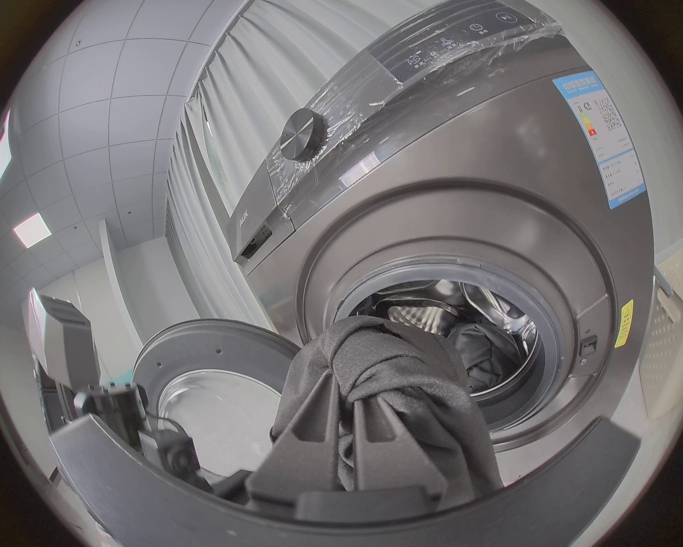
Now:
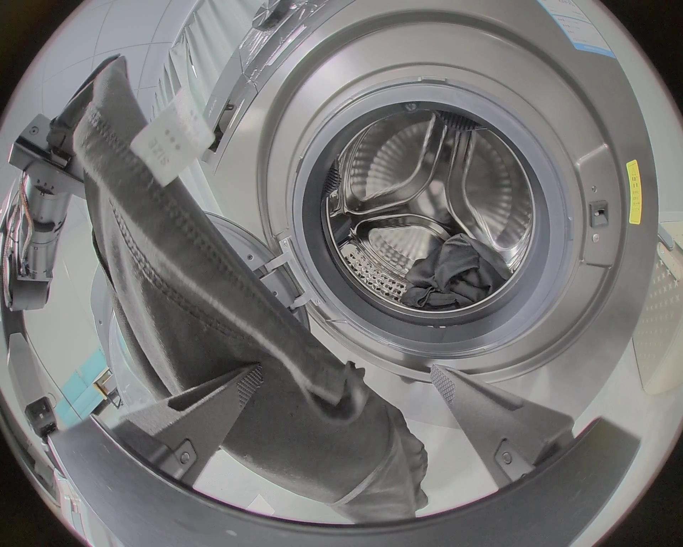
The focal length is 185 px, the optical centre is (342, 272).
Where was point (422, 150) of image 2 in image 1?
hidden
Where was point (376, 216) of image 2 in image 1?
[396, 297]
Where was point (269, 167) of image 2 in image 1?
[308, 292]
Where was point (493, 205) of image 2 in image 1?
hidden
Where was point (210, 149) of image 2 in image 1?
[244, 255]
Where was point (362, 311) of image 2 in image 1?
hidden
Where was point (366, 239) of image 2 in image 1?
[386, 314]
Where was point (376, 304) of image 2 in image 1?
hidden
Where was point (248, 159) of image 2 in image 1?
[286, 280]
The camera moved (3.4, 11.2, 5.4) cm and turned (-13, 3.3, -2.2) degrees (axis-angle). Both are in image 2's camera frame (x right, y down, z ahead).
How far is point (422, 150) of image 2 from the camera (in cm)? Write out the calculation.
Match in image 1: hidden, so can't triangulate
Depth by eye ≈ 35.0 cm
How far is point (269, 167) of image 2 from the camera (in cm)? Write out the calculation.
Match in image 1: (308, 292)
Lens distortion: too large to triangulate
Depth by eye ≈ 23.2 cm
